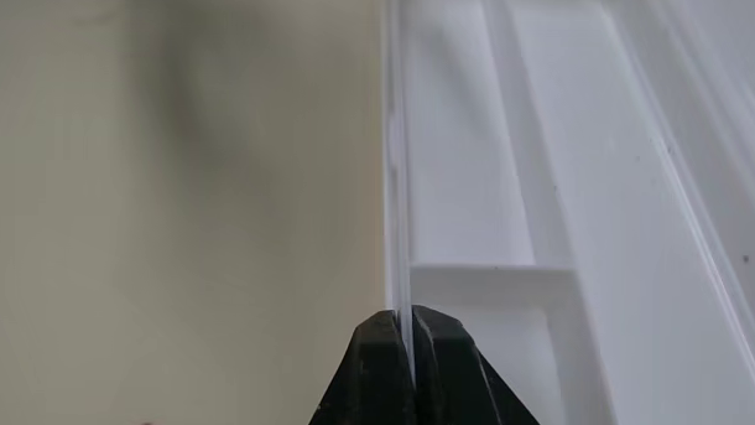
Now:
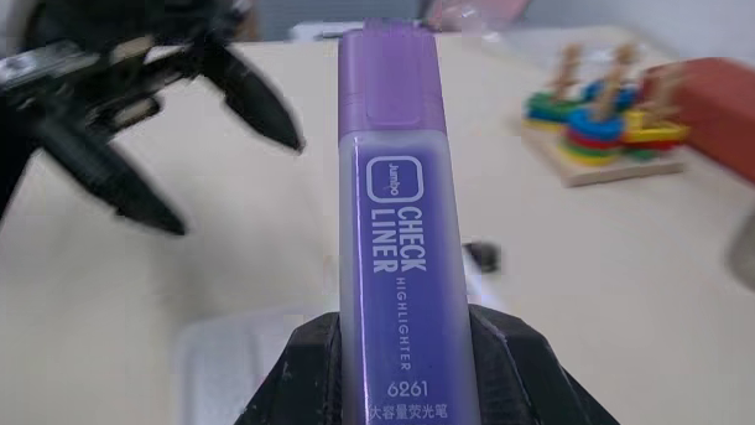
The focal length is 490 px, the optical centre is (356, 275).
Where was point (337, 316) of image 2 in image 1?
on the gripper
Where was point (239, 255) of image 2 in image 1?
out of view
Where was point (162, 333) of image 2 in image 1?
[72, 26]
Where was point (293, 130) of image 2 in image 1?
out of view
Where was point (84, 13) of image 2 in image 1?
out of view
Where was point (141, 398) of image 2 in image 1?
[22, 102]
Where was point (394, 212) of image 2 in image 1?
moved
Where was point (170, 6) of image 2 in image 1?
out of view
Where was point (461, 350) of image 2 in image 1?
moved
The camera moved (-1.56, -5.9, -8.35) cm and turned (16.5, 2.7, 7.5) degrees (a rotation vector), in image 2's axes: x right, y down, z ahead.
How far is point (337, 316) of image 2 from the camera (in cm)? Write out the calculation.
In image 1: it moves with the camera, so can't triangulate
Estimated depth ≈ 9.4 cm
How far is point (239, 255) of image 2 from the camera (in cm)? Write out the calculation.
In image 1: out of view, so can't triangulate
Estimated depth ≈ 33.7 cm
